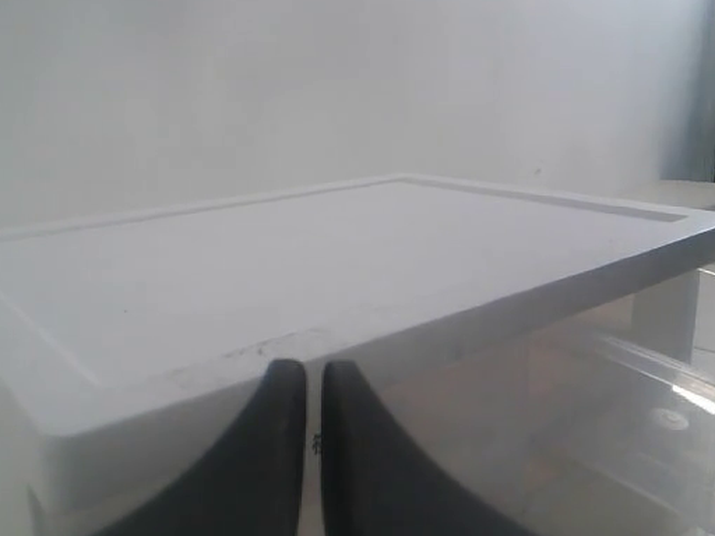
**Which one is farther, camera-wise: the spot at (349, 381) or the spot at (171, 3)?**
spot at (171, 3)

**Depth reading at the spot at (277, 101) (centimetres)? Number only.**
70.7

**What is the depth value of the spot at (569, 166) (centimetres)? Number only.**
128.2

